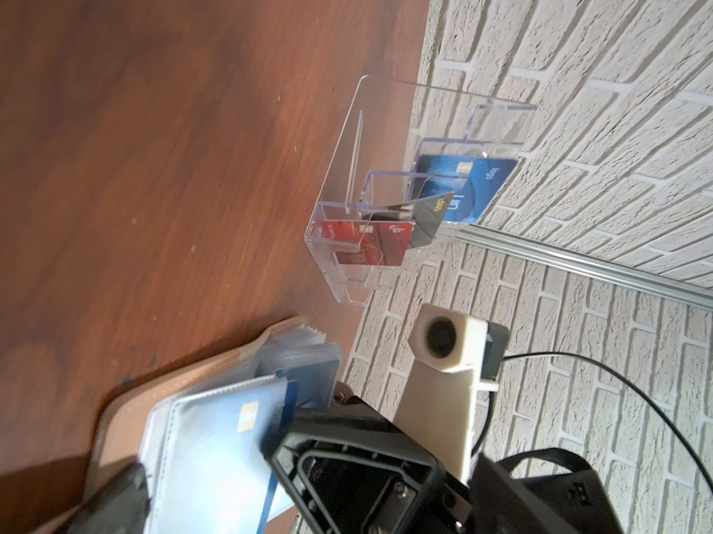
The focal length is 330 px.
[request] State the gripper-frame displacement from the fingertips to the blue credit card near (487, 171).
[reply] In gripper coordinates, the offset from the fingertips to the blue credit card near (487, 171) is 10.6 centimetres to the right, 5.5 centimetres up and 14.2 centimetres forward.
